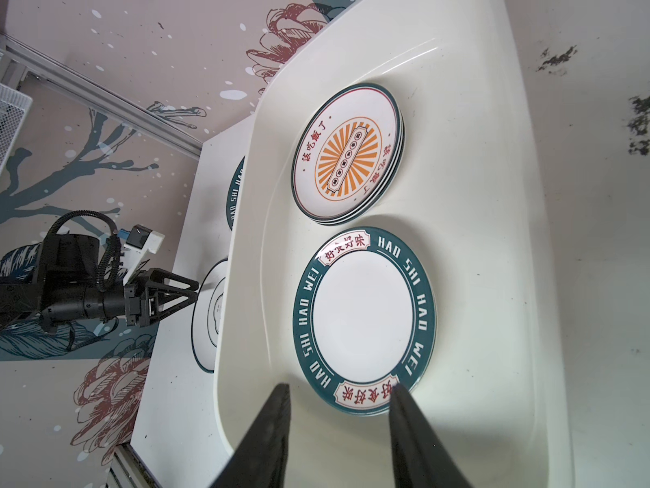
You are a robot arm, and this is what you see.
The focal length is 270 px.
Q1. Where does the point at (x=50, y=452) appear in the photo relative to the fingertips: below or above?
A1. The point at (x=50, y=452) appears below the fingertips in the photo.

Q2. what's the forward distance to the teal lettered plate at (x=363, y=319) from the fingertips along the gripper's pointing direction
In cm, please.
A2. 17.1 centimeters ahead.

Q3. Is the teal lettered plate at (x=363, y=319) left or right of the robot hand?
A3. For the teal lettered plate at (x=363, y=319), it's right.

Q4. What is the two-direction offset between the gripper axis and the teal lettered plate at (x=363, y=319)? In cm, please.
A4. Move 3.0 centimeters to the right and 12.2 centimeters down.

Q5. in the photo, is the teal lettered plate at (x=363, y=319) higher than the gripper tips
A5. Yes.

